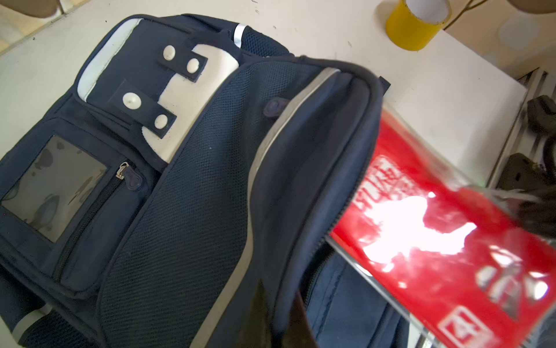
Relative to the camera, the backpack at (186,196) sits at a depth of 16 cm.
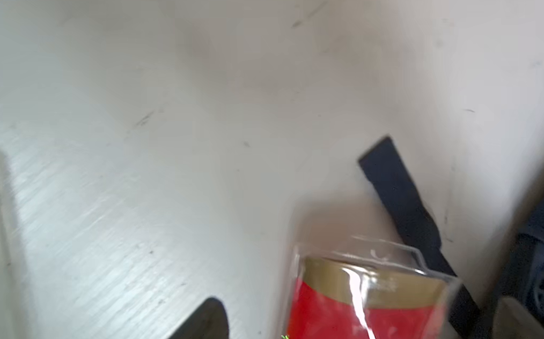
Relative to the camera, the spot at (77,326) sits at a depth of 19 cm.
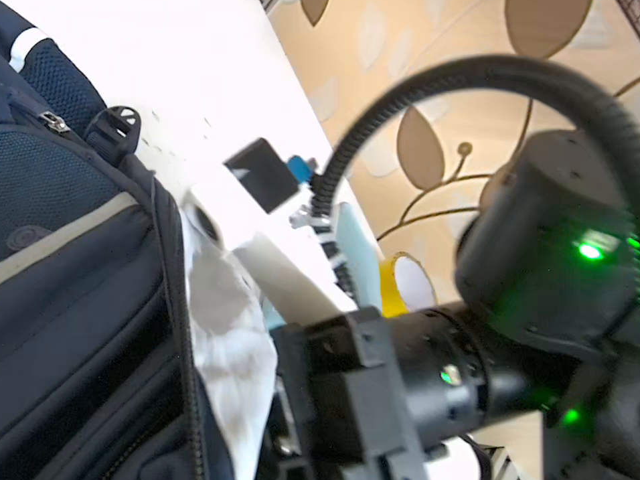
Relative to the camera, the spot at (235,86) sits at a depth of 56 cm.
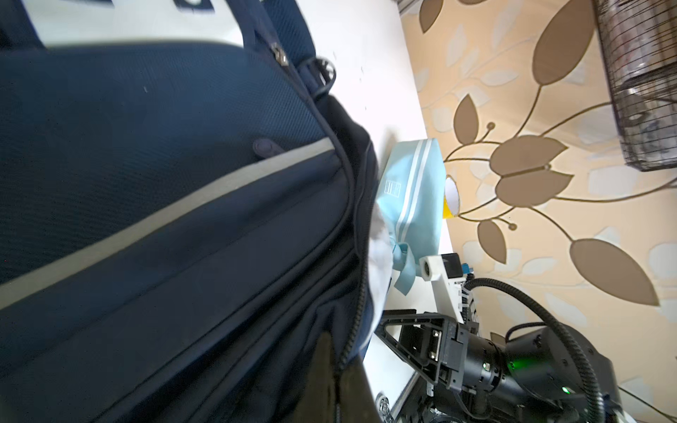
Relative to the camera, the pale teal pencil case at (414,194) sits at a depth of 38 cm.
